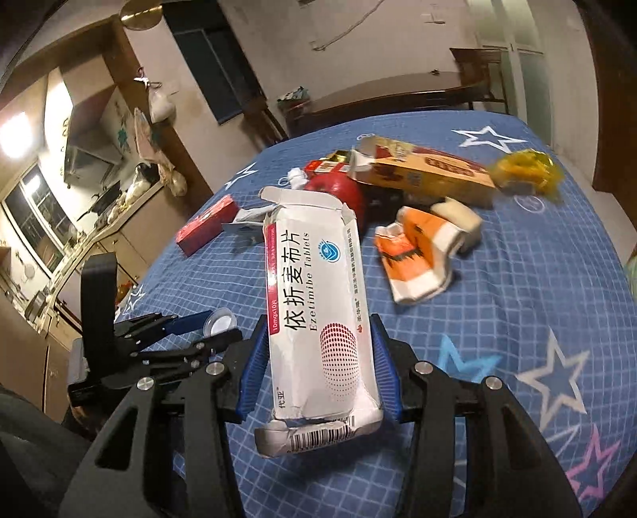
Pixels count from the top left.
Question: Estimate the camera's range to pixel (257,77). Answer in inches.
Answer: Pixel (257,77) sits about 68.4 inches away.

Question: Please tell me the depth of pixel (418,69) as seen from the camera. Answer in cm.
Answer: Close to 134.2 centimetres.

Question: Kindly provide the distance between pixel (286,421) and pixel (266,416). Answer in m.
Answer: It comes to 0.097 metres.

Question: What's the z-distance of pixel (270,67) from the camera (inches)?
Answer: It's about 67.2 inches away.

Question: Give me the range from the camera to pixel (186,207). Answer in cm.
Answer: Pixel (186,207) sits about 152.2 centimetres away.

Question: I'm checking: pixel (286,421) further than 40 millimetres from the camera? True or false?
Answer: True

